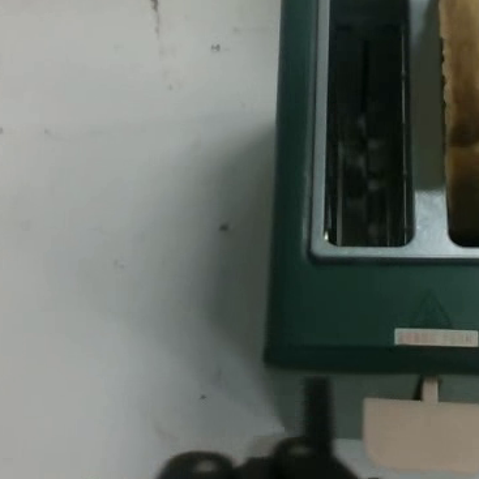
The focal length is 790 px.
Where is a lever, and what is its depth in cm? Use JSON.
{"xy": [432, 433], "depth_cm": 30.6}
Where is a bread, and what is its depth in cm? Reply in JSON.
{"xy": [465, 101], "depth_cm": 26.9}
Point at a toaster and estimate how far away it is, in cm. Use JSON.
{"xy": [432, 309], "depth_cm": 29.2}
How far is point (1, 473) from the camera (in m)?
0.439
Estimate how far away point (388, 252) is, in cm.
29.9
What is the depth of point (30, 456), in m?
0.442
